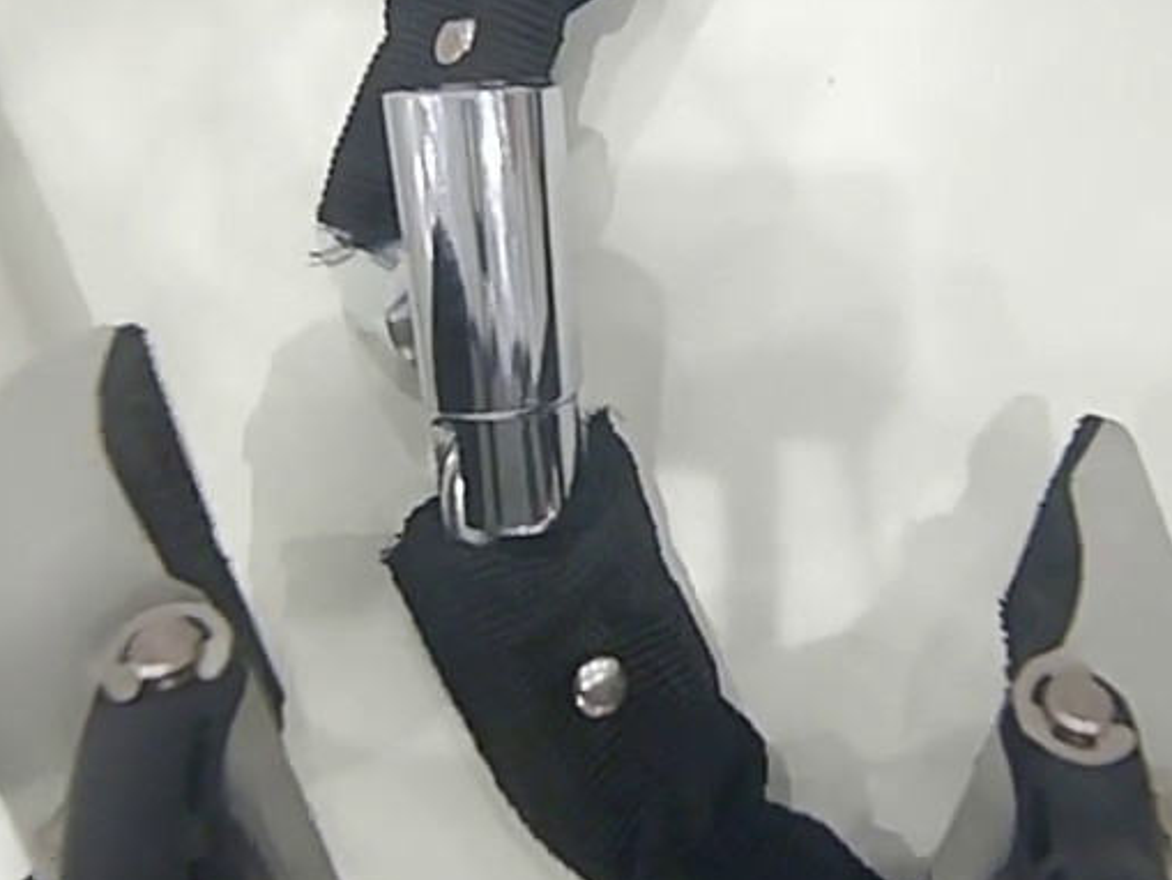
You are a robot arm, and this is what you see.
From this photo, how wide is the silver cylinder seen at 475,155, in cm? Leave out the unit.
1.7
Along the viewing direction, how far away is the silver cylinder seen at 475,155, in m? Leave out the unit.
0.112
